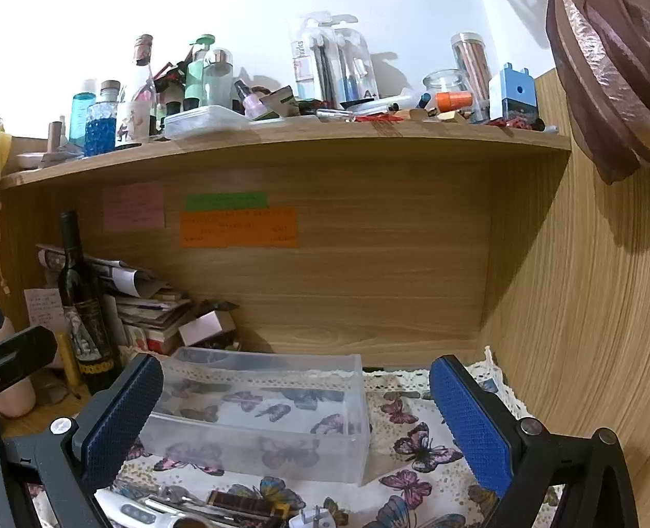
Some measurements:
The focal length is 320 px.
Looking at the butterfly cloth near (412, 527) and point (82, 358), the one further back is point (82, 358).
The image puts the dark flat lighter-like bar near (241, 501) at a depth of 23 centimetres.
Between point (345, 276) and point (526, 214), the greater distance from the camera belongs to point (345, 276).
